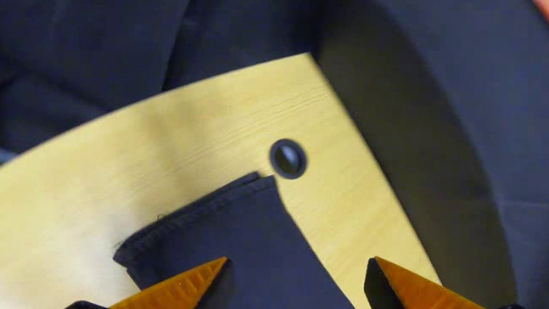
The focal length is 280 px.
Is the spot at 402,284 or is the spot at 144,217 the farther one from the camera?
Answer: the spot at 144,217
The spot at 291,300 or the spot at 93,278, farther from camera?
Answer: the spot at 291,300
Distance of the spot at 159,296 from the lens?
Answer: approx. 0.097 meters
How much is the distance from the spot at 159,296 to the spot at 402,284?
Answer: approx. 0.110 meters
